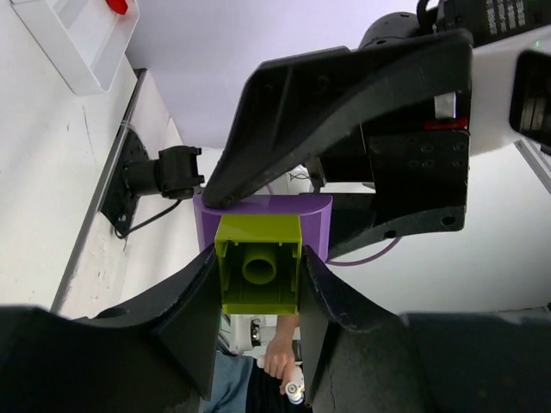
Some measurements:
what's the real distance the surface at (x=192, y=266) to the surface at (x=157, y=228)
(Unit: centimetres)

approx. 66.1 cm

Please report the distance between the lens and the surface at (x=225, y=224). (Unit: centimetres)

approx. 13.1 cm

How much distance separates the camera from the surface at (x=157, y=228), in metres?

approx. 0.732 m

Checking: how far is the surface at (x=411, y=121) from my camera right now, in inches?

approx. 6.7 in

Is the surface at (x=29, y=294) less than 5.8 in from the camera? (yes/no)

no

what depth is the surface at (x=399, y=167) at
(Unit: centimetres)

approx. 18.7 cm

